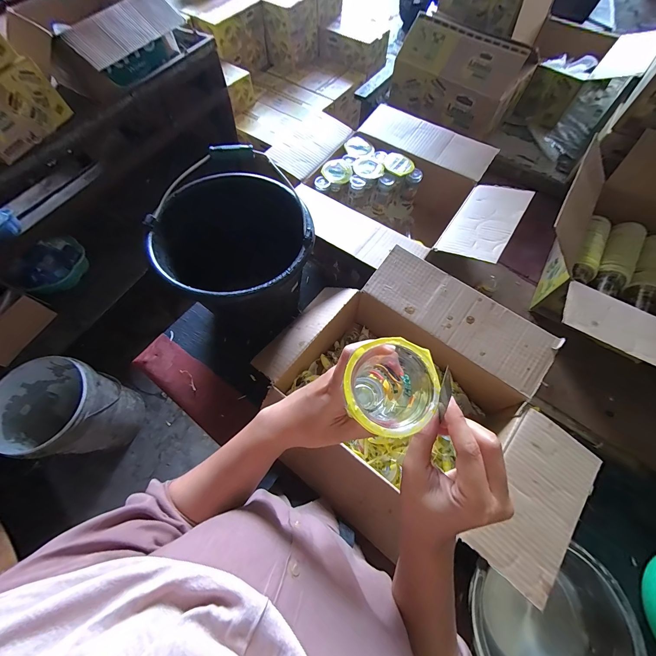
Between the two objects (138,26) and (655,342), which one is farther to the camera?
(138,26)

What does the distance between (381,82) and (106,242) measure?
117.8 centimetres

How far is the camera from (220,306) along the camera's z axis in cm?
68.6

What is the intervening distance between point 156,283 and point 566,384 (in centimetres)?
143.7

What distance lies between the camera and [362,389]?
332mm

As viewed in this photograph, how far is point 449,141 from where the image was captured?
72.0 cm

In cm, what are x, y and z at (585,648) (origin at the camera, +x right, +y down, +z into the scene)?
(36.8, 45.9, 41.8)

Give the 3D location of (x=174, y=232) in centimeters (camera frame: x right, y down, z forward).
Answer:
(-28.5, -17.6, 54.2)

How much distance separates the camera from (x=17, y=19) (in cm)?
88.2

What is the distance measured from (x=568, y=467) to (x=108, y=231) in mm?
1526

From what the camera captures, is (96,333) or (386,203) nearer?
(386,203)

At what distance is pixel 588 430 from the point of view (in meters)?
0.574

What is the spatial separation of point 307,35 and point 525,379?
2150 millimetres

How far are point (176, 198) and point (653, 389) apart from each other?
3.177 feet

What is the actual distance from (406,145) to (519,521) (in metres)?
0.800

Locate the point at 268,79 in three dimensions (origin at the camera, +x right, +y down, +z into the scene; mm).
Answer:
(-336, -1400, 1648)

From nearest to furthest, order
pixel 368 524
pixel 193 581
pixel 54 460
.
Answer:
pixel 193 581 → pixel 368 524 → pixel 54 460

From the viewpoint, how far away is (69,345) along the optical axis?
1122 mm

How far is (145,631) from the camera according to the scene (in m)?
0.162

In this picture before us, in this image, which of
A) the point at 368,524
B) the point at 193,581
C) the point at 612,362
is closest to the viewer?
the point at 193,581

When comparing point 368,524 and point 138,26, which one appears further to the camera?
point 138,26

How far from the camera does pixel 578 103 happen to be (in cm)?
100.7

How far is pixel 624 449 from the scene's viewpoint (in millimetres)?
564
